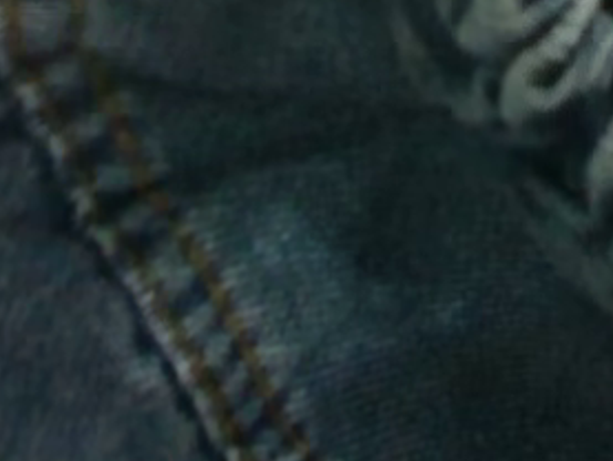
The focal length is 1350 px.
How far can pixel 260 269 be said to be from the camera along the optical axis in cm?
14.7

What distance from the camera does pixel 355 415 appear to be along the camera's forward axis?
0.484 ft

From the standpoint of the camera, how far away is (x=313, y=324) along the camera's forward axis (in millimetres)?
147

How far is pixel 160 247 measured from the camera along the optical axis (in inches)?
5.73

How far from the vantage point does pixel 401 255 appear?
148 mm

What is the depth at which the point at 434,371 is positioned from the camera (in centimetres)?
14.7

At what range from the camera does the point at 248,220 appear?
0.483 feet

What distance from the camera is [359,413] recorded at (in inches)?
5.81

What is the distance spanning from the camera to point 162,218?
145 mm
